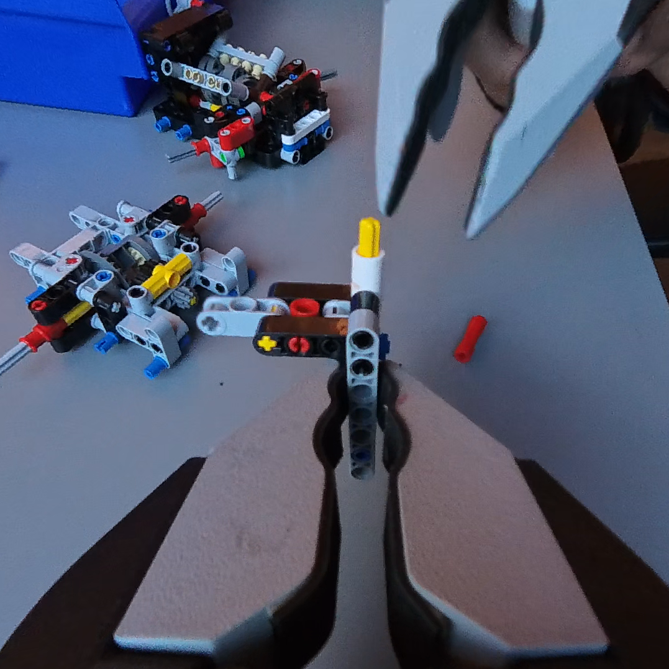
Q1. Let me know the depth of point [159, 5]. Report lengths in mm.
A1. 323 millimetres

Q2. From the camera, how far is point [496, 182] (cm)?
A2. 15.6 centimetres

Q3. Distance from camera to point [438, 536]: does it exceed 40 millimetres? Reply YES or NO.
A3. YES

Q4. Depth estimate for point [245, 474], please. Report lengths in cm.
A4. 8.9 centimetres

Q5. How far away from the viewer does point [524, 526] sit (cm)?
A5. 7.5 centimetres

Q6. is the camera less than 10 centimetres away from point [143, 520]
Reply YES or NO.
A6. YES

